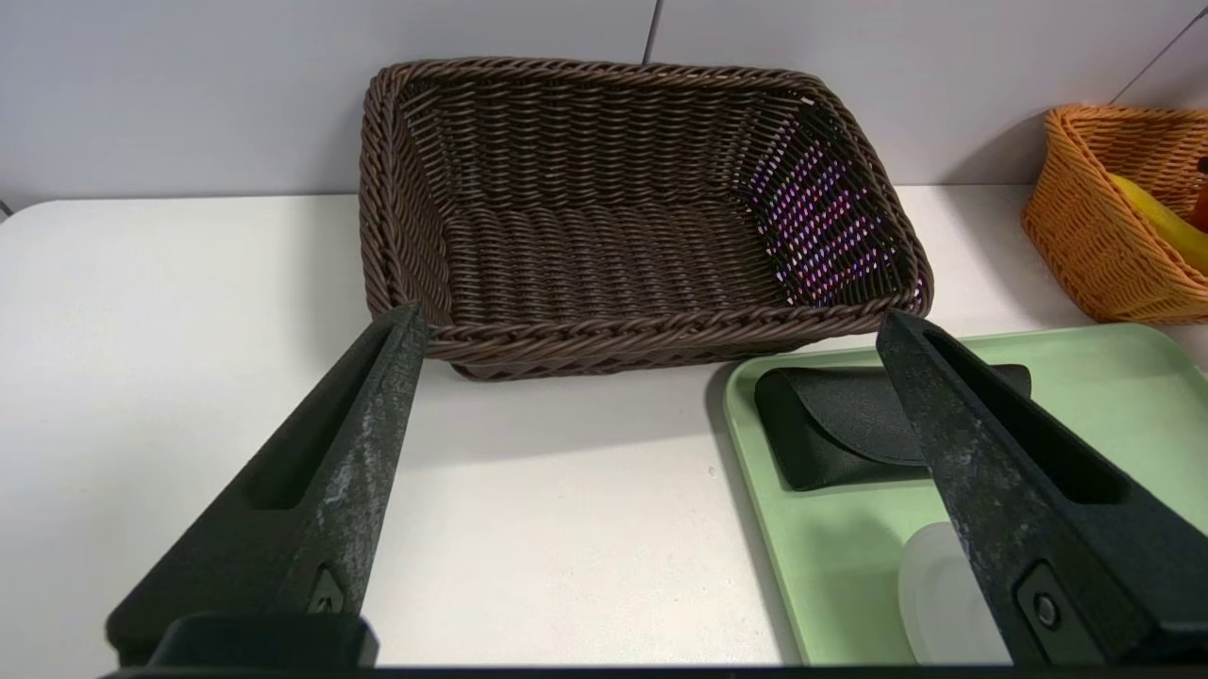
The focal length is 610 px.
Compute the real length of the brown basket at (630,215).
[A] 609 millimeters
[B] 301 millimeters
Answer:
[B] 301 millimeters
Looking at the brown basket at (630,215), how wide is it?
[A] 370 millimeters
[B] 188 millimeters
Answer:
[B] 188 millimeters
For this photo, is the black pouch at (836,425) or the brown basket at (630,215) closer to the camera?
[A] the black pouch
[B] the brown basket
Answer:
[A] the black pouch
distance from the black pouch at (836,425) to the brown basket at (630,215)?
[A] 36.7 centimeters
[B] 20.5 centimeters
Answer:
[B] 20.5 centimeters
